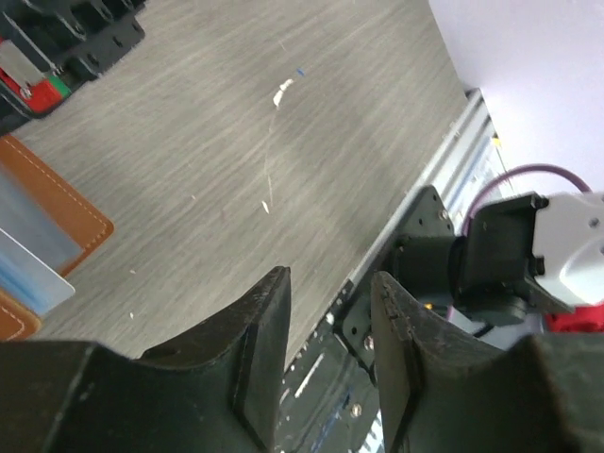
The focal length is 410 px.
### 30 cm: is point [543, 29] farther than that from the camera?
Yes

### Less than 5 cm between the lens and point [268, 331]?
No

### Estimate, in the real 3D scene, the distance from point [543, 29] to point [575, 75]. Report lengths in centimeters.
6.9

